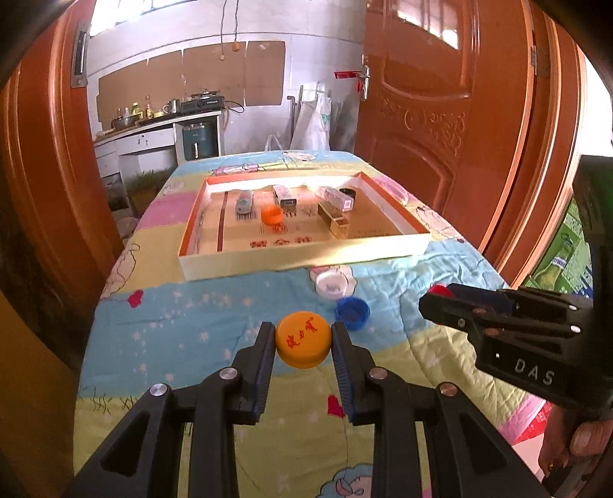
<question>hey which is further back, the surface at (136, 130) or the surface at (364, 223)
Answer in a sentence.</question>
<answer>Ranking the surface at (136, 130) and the surface at (364, 223) by depth, the farther comes out as the surface at (136, 130).</answer>
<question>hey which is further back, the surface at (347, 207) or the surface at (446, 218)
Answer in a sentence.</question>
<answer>Ranking the surface at (347, 207) and the surface at (446, 218) by depth, the farther comes out as the surface at (446, 218).</answer>
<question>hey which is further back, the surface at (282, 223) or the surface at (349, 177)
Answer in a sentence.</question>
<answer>Ranking the surface at (282, 223) and the surface at (349, 177) by depth, the farther comes out as the surface at (349, 177).</answer>
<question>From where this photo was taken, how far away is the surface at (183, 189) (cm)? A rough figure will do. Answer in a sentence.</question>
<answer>The photo places the surface at (183, 189) at a depth of 42 cm.</answer>
